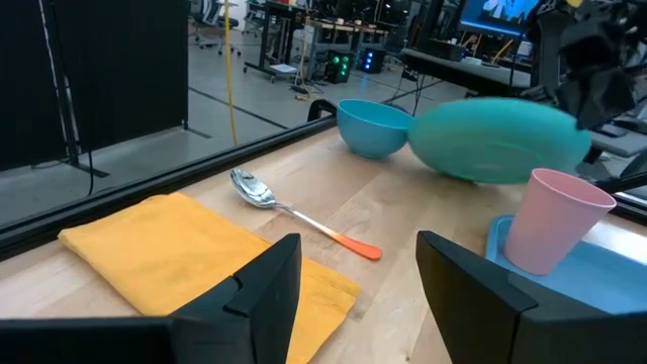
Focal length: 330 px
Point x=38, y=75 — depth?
I'd estimate 151.6 cm.
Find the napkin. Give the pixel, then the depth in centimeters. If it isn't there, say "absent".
x=192, y=258, 28.8 cm
